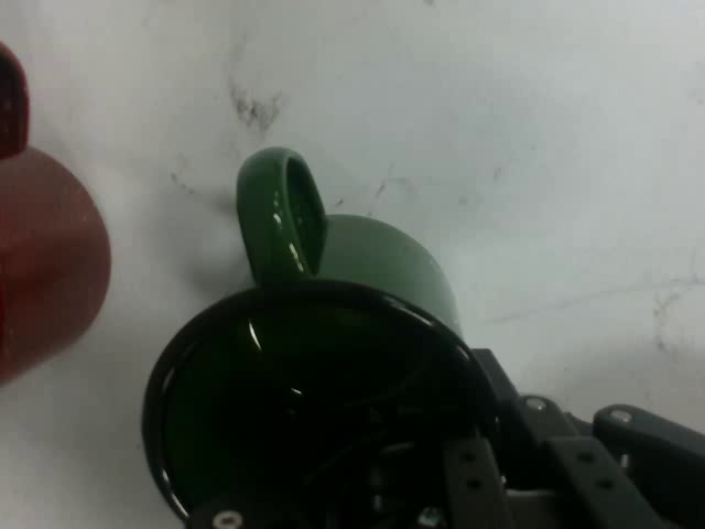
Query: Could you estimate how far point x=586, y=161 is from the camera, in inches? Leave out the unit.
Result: 9.9
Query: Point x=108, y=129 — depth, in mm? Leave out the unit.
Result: 255
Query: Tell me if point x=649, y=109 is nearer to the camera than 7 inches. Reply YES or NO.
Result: NO
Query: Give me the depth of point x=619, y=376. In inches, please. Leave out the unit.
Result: 10.4
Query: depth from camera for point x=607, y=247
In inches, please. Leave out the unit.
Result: 10.1
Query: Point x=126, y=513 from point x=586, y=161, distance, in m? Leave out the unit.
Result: 0.233
